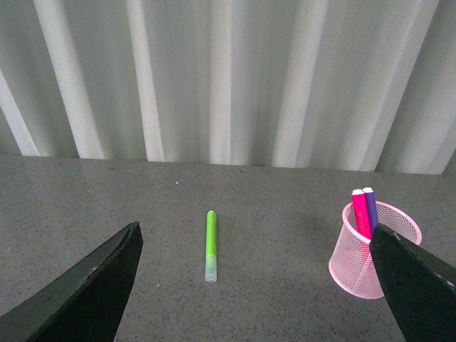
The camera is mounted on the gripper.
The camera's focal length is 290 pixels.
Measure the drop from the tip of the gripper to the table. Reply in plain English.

The tips are 10.0 inches up.

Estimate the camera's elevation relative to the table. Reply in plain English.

It's 12.8 inches up.

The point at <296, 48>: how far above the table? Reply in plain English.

It's 10.1 inches up.

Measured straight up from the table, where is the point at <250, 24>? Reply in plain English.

Its height is 11.5 inches.

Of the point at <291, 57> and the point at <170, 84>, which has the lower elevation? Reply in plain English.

The point at <170, 84> is lower.

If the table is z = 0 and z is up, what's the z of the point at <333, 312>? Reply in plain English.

It's 0.0 inches up.

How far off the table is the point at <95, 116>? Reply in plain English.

Its height is 4.0 inches.

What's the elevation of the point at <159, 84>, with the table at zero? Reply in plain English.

It's 7.1 inches up.

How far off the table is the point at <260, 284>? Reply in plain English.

Its height is 0.0 inches.

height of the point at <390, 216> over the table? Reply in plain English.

It's 3.6 inches up.

